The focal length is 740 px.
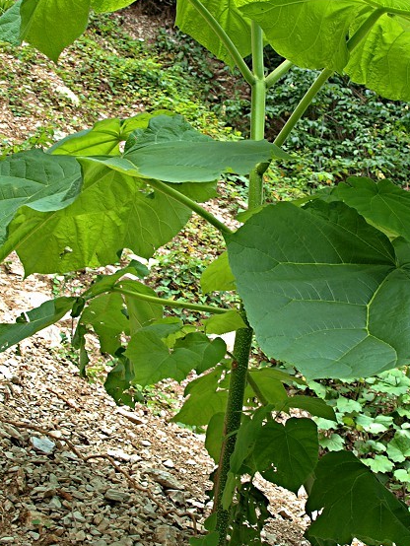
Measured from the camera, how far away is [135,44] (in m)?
5.67

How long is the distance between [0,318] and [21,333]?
116 cm

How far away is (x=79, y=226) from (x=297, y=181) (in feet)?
11.0

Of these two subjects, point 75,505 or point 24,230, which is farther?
point 75,505

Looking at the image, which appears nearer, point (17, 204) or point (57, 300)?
point (17, 204)

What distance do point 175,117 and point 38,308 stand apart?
44 cm

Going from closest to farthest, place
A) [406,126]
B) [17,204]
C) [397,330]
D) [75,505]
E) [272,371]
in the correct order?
[397,330] < [17,204] < [272,371] < [75,505] < [406,126]

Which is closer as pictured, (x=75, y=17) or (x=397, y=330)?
(x=397, y=330)

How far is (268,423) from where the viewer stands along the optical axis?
47.7 inches

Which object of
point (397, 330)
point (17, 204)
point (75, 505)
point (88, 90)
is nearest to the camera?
point (397, 330)

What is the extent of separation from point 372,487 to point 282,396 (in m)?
0.25

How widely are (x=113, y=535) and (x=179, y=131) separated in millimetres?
876

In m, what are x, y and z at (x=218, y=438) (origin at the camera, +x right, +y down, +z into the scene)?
(0.03, 0.30, 1.36)

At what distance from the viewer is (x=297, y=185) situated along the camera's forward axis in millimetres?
4508

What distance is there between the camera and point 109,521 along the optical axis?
1.63m

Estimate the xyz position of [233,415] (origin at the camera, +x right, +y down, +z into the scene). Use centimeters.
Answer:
(5, 25, 129)

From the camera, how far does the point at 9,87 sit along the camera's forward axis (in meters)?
3.93

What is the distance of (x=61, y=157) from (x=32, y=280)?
1814 millimetres

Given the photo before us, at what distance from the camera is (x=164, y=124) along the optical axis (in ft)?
4.09

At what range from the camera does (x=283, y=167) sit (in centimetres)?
492

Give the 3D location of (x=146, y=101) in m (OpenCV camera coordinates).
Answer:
(-0.37, -1.09, 4.76)

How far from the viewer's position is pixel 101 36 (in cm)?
559

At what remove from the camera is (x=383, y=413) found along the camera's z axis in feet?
10.1
